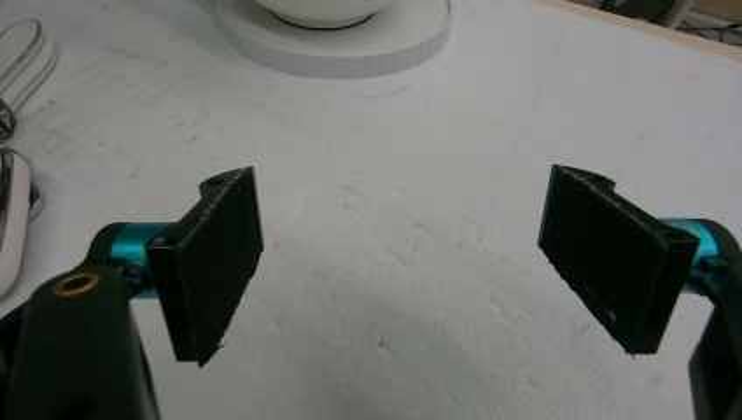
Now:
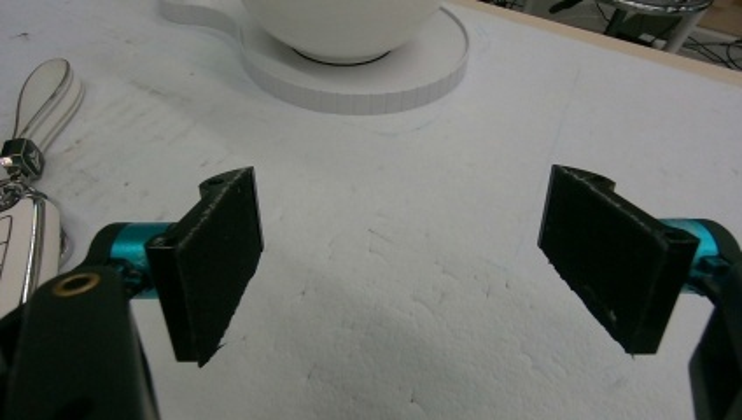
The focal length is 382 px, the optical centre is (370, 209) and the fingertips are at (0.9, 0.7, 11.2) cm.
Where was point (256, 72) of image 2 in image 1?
[235, 37]
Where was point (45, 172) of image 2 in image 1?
[16, 131]
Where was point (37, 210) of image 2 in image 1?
[5, 163]
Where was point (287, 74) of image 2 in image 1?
[267, 38]
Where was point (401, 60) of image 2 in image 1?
[382, 24]
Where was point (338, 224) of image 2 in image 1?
[313, 181]
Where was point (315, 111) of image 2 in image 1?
[294, 74]
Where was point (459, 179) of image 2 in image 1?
[436, 139]
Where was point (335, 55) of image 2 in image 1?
[316, 18]
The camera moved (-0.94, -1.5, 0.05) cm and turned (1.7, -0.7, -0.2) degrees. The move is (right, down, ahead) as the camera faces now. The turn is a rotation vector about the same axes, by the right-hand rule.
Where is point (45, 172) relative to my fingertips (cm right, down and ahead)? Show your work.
In image 1: (16, 131)
Lens distortion: small
Without the rotation = (16, 131) rotated by (-1.7, 0.7, 0.2) degrees = (27, 142)
Disparity in y = 142 − 172 = -30 px
Pixels from centre = 142 − 209 = -67 px
Depth = (focal length × move down − pixels from centre × move ahead) / disparity = (382 × (-1.5) − (-67) × 0.05) / (-30) = (-573 − (-3.35)) / (-30) = -569.65 / (-30) = 19.0 cm
Right of the camera ≈ -16.4 cm
Down from the camera ≈ -1.9 cm
From the fingertips = (right, down, depth) − fingertips = (-16.4, -1.9, 19.0) − (0.9, 0.7, 11.2) = (-17.3, -2.6, 7.8) cm
If I closed now, would that point be between the fingertips? no
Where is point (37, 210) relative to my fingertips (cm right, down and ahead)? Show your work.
In image 1: (5, 163)
Lens distortion: small
Without the rotation = (5, 163) rotated by (-1.7, 0.7, 0.2) degrees = (15, 174)
Disparity in y = 174 − 210 = -36 px
Pixels from centre = 174 − 209 = -35 px
Depth = (focal length × move down − pixels from centre × move ahead) / disparity = (382 × (-1.5) − (-35) × 0.05) / (-36) = (-573 − (-1.75)) / (-36) = -571.25 / (-36) = 15.9 cm
Right of the camera ≈ -14.0 cm
Down from the camera ≈ 0.1 cm
From the fingertips = (right, down, depth) − fingertips = (-14.0, 0.1, 15.9) − (0.9, 0.7, 11.2) = (-14.9, -0.6, 4.7) cm
If I closed now, would that point be between the fingertips? no
